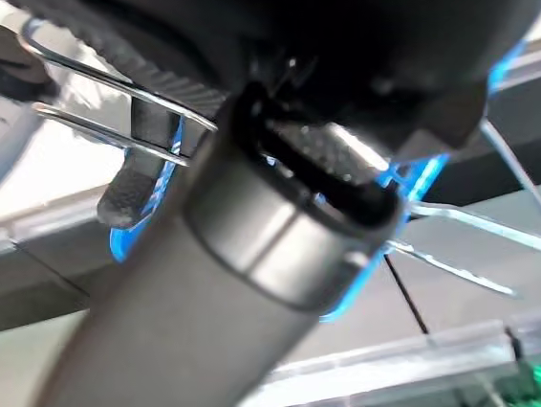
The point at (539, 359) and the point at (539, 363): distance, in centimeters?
0.6 centimeters

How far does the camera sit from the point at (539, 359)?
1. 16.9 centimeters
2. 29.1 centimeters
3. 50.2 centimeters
2

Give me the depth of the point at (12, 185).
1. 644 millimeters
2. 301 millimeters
1

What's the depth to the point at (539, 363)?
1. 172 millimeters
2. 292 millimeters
2

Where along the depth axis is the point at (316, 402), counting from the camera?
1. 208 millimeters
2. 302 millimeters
2

